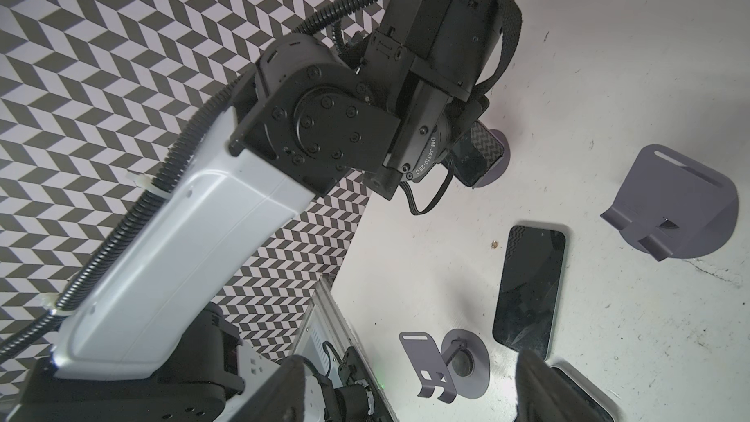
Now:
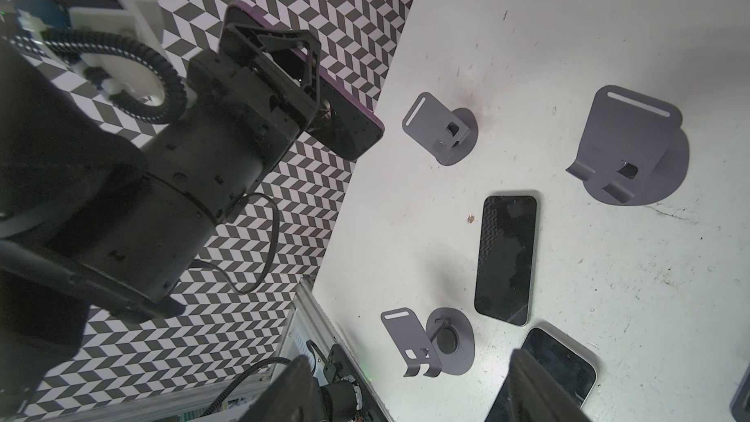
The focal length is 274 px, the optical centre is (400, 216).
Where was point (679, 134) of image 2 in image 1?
[729, 189]
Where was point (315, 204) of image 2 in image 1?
[338, 206]
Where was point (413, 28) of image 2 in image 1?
hidden
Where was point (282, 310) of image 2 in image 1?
[301, 305]
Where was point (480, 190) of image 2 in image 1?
[506, 217]
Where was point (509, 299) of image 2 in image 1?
[529, 332]
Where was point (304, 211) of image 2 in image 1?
[327, 213]
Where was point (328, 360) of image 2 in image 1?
[343, 361]
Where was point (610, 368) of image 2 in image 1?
[631, 421]
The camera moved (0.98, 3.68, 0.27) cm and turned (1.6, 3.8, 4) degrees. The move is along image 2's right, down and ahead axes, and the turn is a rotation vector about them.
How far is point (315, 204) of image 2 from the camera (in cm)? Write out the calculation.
Match in image 1: (338, 206)
Lens distortion: small
Without the rotation = (338, 206) rotated by (-1.6, -3.8, -4) degrees = (318, 219)
Shift in y = 219 - 204 = 15 px
Pixels from centre = 219 - 216 = 3 px
Depth = (focal length * move down - pixels from centre * move ahead) / shift = (274 * 3.68 - 3 * 0.27) / 15 = (1008.32 - 0.81) / 15 = 1007.51 / 15 = 67.2 cm
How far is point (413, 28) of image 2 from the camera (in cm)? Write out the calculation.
Match in image 1: hidden, so can't triangulate
Estimated depth ~ 54.2 cm
